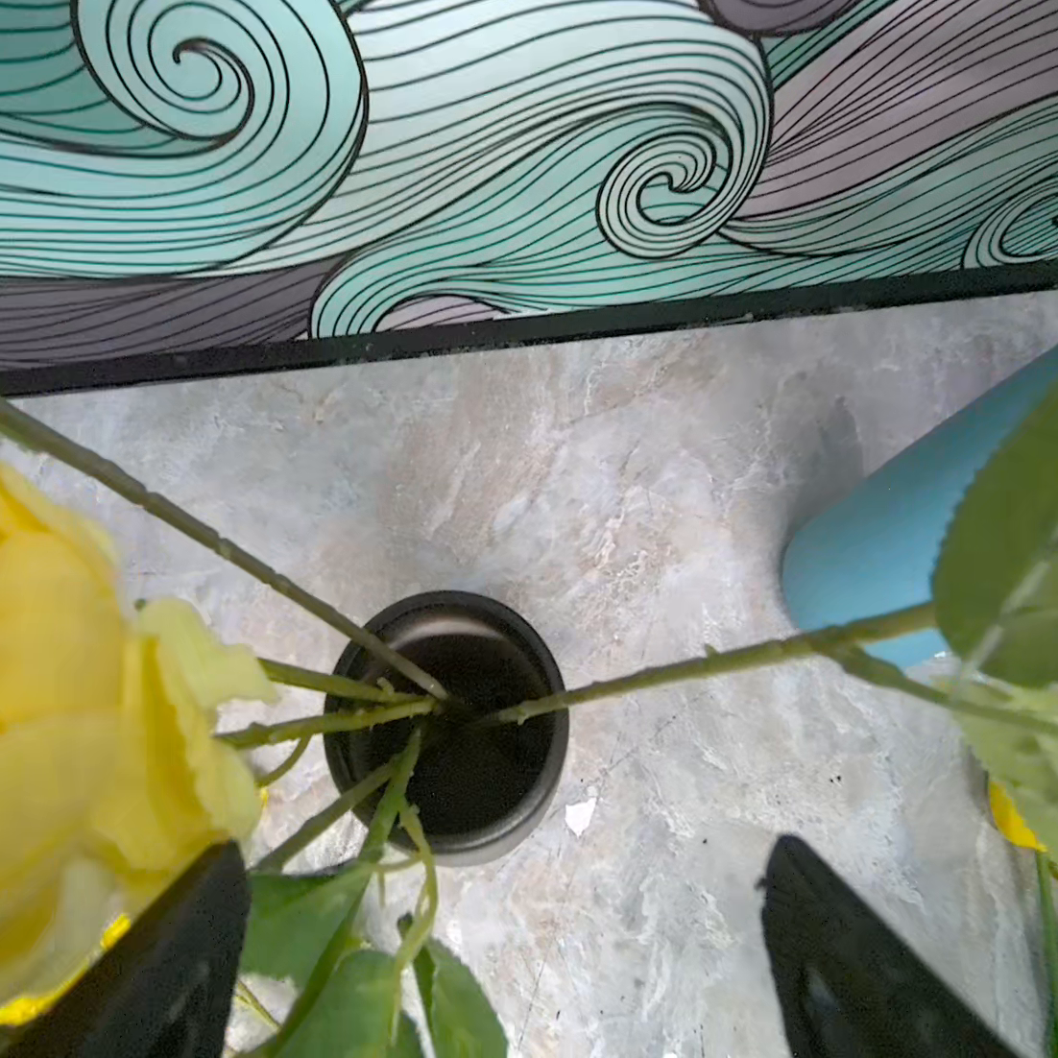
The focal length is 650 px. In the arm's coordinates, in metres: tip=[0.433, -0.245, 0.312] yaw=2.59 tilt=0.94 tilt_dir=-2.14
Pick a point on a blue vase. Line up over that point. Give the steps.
Blue vase: at (863, 551)
Spot straight below the gripper: (493, 846)
Error right in the picture ≈ 0.195 m
Error up in the picture ≈ 0.131 m
Picture right, in the arm's axes = (cos(yaw), sin(yaw)) = (cos(2.59), sin(2.59)) = (-0.852, 0.524)
Picture up, in the arm's axes = (-sin(yaw), cos(yaw)) = (-0.524, -0.852)
Move = error right × picture right + error up × picture up = 0.195 × (-0.852, 0.524) + 0.131 × (-0.524, -0.852) = (-0.235, -0.009) m
Target = tip + move = (0.433, -0.245) + (-0.235, -0.009) = (0.198, -0.254) m
Length of the move = √((-0.235)² + (-0.009)²) = 0.235 m
Lined up before moving (within 0.02 m)? 0.235 ≥ 0.02, so no
